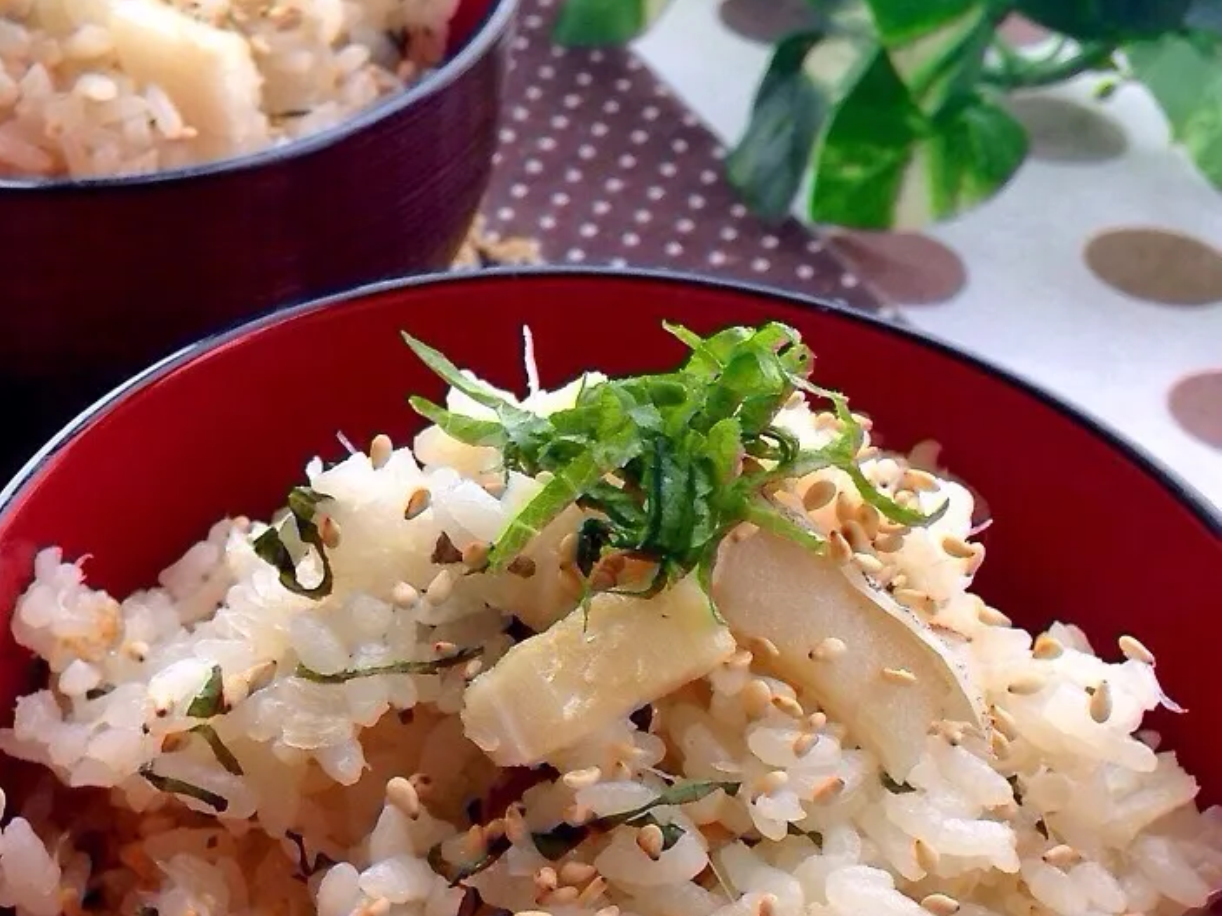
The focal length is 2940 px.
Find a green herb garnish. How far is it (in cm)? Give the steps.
Position in the image: (661, 454)
Edges: (421, 412), (859, 438)
Size in pixels = sqrt((859 - 421)**2 + (438 - 412)**2) = 439 px
Actual size ~ 3.9 cm
Depth = focal length * actual size / size in pixels = 2940 * 3.9 / 439 = 26.1 cm
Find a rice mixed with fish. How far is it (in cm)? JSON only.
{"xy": [53, 13], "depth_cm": 33.4}
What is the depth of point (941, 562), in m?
0.28
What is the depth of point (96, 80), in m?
0.33
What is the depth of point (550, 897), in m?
0.25
